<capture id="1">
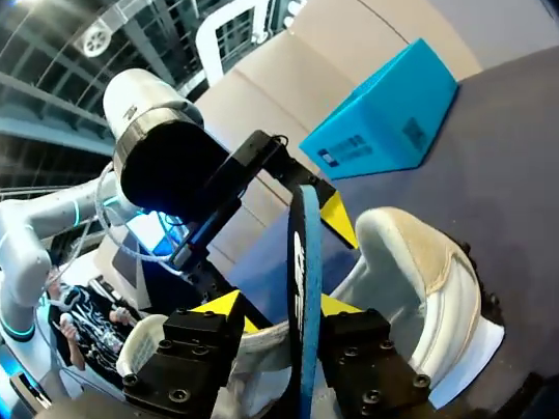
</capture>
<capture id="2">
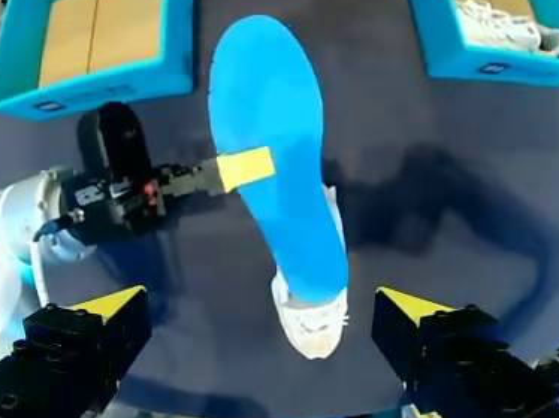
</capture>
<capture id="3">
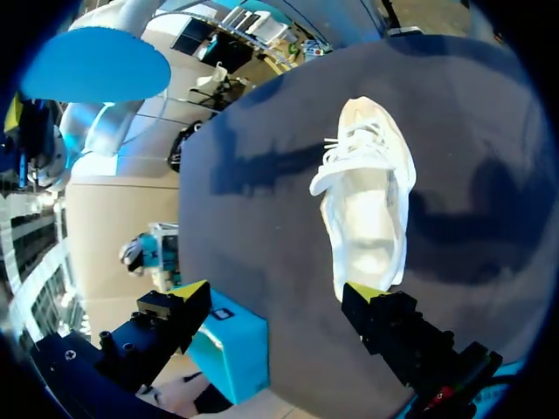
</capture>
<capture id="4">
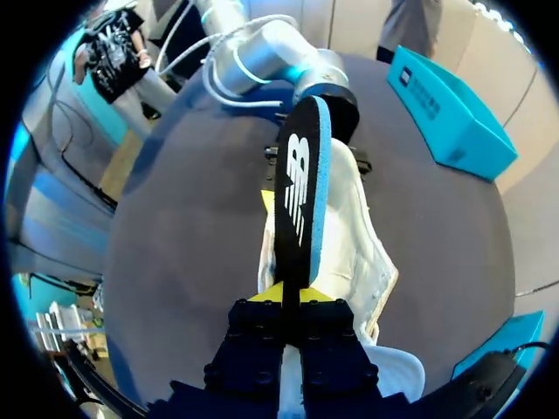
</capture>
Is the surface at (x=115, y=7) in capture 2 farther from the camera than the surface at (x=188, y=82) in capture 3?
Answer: no
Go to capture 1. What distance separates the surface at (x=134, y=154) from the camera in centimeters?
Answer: 10.1 centimeters
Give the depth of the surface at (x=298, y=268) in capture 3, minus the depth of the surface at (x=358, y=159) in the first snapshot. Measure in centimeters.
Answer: -6.8 centimeters
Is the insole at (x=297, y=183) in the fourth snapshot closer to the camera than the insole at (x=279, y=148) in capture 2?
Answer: yes
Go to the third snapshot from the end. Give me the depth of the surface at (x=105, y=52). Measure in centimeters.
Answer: 47.4 centimeters
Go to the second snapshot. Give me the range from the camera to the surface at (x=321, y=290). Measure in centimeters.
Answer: 27.7 centimeters
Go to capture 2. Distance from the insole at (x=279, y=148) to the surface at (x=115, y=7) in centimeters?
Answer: 52.2 centimeters
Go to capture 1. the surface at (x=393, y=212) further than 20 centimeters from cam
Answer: no
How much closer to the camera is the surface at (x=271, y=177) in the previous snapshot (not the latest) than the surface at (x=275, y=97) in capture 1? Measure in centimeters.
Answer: 146.6 centimeters
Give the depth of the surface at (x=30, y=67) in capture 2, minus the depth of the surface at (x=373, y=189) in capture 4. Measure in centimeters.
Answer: 19.1 centimeters
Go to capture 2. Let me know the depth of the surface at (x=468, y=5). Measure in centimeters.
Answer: 38.6 centimeters
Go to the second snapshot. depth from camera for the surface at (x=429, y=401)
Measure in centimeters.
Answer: 7.3 centimeters
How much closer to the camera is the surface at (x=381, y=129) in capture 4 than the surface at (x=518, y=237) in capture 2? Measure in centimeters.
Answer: 18.4 centimeters
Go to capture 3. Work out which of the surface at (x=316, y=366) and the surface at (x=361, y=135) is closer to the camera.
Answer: the surface at (x=361, y=135)
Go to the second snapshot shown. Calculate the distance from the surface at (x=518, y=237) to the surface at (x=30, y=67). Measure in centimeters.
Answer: 104.8 centimeters
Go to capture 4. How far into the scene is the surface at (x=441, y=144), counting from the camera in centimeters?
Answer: 26.2 centimeters
